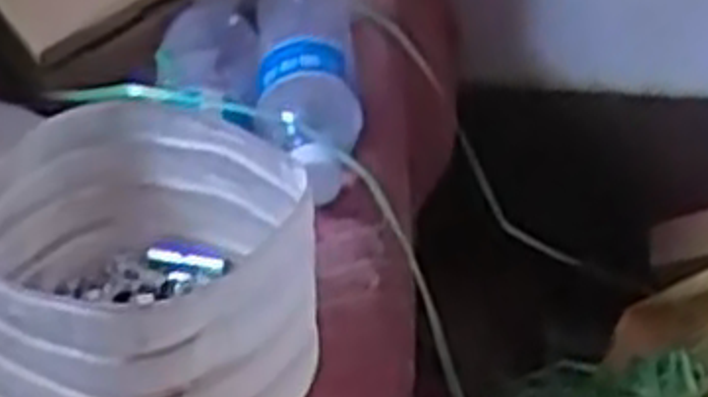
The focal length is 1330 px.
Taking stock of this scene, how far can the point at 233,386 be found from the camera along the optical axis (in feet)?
1.90

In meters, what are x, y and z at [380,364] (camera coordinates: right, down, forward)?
(0.014, 0.090, 0.722)

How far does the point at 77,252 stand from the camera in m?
0.69

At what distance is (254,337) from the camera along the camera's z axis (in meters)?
0.58

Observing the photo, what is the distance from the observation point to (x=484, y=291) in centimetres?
130.3

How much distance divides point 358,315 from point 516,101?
1.708ft

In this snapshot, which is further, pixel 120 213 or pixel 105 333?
pixel 120 213

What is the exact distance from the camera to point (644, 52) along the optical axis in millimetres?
1129

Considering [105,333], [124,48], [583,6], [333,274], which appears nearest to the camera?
[105,333]

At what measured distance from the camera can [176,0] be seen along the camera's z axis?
88.6 centimetres

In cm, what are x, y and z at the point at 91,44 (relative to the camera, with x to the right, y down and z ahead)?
(-16.9, -9.9, 84.6)

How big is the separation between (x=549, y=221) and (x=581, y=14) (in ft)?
0.64

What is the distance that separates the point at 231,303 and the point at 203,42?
1.096 feet

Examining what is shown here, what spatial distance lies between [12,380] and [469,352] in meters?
0.76

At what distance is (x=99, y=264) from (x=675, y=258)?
70.1 centimetres

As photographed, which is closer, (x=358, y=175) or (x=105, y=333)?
(x=105, y=333)

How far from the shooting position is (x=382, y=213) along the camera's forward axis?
31.03 inches

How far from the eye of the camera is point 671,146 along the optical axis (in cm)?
124.2

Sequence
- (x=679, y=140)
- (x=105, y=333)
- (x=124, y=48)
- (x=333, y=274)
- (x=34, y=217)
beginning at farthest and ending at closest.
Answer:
1. (x=679, y=140)
2. (x=124, y=48)
3. (x=333, y=274)
4. (x=34, y=217)
5. (x=105, y=333)

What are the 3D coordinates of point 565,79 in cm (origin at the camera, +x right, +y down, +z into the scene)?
(18.9, -10.7, 122.2)

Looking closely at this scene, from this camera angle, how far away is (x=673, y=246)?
1.26 metres

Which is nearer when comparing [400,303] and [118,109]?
[118,109]

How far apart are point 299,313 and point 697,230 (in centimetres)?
73.8
